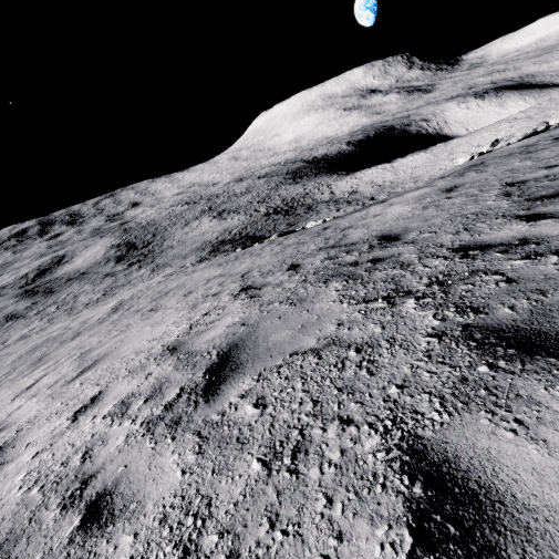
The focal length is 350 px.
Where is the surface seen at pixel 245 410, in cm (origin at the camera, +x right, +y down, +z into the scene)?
(-24, 92, 263)

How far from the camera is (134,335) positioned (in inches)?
300

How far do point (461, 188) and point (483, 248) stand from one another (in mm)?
5527

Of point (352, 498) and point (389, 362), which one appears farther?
point (389, 362)

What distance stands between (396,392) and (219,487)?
111cm

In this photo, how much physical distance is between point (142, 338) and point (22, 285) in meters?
79.2

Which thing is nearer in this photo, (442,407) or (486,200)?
(442,407)

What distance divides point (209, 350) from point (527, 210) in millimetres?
4539

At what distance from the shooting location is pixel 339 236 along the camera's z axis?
8.82 m

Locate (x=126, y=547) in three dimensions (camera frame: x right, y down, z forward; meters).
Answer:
(-0.76, 1.33, 1.92)

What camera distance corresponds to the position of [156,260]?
4887 centimetres

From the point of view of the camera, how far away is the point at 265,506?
5.79 ft

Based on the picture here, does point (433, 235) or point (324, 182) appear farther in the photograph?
point (324, 182)

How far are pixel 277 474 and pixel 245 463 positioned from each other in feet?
0.86

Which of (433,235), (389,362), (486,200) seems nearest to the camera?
(389,362)

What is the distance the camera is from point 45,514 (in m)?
2.52

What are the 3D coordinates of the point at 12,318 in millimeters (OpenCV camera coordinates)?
(-31679, 4394, 44016)

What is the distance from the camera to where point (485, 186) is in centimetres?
767

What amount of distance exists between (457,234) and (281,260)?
4543 mm

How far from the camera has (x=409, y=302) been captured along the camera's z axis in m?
3.25

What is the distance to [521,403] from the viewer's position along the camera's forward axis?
1677 mm

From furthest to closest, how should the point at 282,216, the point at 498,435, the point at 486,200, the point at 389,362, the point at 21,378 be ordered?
the point at 282,216
the point at 21,378
the point at 486,200
the point at 389,362
the point at 498,435

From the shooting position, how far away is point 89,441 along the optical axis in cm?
330
